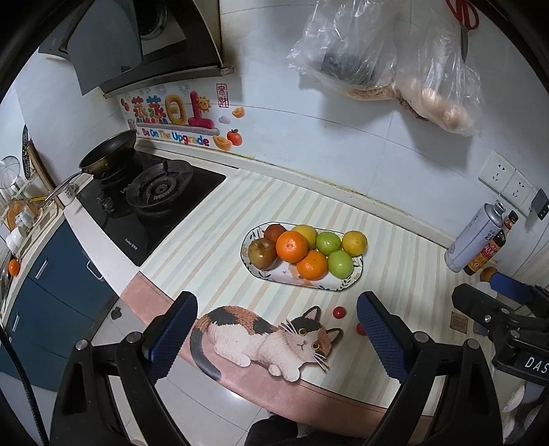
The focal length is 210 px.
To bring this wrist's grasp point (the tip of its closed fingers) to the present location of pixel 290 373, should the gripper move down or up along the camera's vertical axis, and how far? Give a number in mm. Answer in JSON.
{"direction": "down", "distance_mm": 226}

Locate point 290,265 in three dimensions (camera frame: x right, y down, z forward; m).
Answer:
(0.032, 0.071, 0.468)

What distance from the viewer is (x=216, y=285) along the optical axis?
443mm

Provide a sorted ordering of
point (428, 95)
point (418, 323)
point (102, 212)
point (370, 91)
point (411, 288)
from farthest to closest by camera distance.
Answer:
1. point (102, 212)
2. point (411, 288)
3. point (418, 323)
4. point (370, 91)
5. point (428, 95)

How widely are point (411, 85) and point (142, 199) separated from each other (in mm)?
764

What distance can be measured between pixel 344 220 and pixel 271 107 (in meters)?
0.368

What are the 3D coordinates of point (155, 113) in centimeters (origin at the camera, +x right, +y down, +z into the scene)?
(-52.0, -51.7, 69.3)

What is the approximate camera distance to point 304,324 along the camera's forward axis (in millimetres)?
392

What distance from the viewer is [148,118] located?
0.733 meters

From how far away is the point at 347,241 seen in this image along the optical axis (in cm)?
43.5

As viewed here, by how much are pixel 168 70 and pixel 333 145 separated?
1.722 ft

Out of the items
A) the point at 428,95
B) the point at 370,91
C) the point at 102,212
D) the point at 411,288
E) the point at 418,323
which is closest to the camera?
the point at 428,95

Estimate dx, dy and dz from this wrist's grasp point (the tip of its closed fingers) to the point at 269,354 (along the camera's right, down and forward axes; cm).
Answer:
(-1.2, 19.5, 22.3)

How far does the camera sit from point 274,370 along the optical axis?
335 mm

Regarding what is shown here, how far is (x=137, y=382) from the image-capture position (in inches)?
1.77

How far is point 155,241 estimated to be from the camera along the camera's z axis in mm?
510

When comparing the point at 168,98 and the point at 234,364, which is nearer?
the point at 234,364

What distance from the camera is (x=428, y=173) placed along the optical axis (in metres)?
0.403

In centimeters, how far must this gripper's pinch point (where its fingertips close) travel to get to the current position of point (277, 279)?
31.3

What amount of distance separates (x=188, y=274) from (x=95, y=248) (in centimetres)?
38.4

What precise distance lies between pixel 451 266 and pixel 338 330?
39.6 cm

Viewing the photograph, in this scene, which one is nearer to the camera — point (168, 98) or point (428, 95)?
point (428, 95)

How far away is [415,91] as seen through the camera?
23.5 cm

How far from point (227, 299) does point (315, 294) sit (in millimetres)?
188

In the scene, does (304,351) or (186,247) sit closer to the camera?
(304,351)

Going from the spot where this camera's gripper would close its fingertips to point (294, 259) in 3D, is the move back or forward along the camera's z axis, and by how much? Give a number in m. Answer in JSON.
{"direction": "forward", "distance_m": 0.278}

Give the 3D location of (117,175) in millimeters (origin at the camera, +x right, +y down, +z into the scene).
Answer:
(-656, -240, 669)
